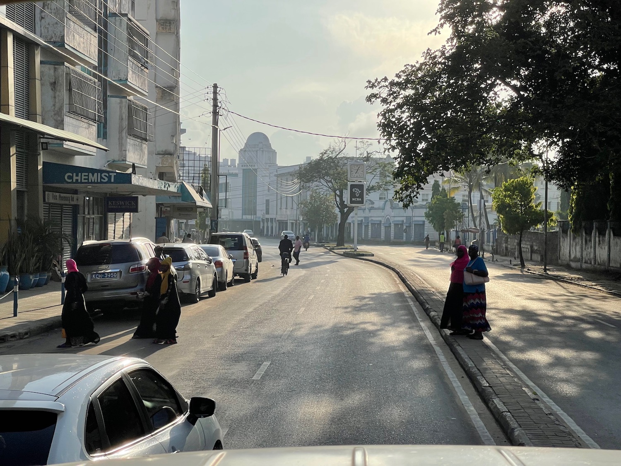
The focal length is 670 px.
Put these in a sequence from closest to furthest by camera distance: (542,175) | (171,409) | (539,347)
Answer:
(171,409) → (539,347) → (542,175)

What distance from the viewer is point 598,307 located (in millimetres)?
18984

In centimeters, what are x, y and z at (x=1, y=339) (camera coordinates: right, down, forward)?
(-568, 195, 1233)

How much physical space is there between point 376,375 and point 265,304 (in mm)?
9717

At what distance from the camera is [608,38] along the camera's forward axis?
66.8 feet

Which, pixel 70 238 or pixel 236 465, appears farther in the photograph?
pixel 70 238

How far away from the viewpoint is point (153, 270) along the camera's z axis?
13.2 metres

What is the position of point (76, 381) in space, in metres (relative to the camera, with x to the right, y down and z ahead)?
(-1.17, 0.74, 3.36)

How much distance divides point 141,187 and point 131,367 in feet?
76.8

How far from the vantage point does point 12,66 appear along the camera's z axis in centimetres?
2159

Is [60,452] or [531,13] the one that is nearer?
[60,452]

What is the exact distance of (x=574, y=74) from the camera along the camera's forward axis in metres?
23.6

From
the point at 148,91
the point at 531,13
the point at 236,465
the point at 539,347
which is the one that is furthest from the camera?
the point at 148,91

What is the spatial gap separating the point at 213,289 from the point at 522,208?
83.9 feet

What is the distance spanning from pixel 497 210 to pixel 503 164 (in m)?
29.0

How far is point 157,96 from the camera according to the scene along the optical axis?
43.6 meters

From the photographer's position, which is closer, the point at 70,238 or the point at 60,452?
the point at 60,452

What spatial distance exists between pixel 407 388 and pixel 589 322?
28.8ft

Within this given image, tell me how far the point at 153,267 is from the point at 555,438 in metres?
8.90

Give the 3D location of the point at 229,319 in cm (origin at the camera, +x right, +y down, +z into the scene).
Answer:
(-187, 200, 1550)

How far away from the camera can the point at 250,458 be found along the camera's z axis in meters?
2.55

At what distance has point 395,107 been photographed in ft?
82.4

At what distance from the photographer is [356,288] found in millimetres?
24578
